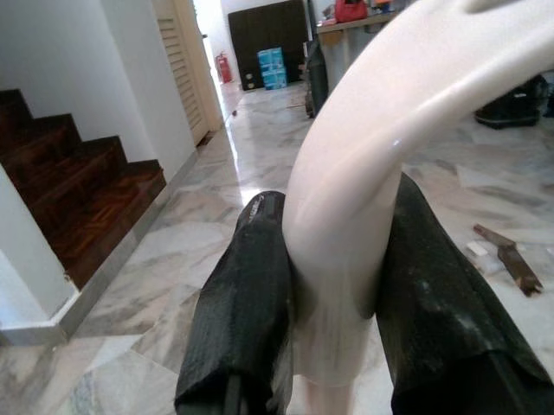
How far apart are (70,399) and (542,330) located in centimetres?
126.7

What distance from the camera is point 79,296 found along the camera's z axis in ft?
3.95

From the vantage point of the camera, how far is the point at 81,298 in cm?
121.4

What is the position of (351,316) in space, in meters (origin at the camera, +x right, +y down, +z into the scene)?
(0.017, 0.026, 0.079)

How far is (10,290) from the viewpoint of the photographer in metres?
1.04

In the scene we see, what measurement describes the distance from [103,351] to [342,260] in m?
1.24

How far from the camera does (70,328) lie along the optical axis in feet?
3.77

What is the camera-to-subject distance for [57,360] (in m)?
1.08

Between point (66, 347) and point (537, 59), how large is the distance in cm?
137.5

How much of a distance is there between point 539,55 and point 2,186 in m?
1.23

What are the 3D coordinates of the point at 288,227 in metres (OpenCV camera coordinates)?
(0.002, 0.005, 0.067)

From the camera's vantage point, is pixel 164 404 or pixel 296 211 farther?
pixel 164 404

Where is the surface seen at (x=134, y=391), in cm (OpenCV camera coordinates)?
(-38.6, 51.5, 94.1)

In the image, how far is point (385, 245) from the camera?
0.07 m

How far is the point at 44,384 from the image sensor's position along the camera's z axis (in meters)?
1.01

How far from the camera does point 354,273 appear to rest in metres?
0.07

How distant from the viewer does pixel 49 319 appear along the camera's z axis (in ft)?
3.64

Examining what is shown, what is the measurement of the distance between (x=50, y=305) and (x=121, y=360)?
30.2 centimetres

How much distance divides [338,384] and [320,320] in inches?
1.56

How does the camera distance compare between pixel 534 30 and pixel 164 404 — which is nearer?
pixel 534 30
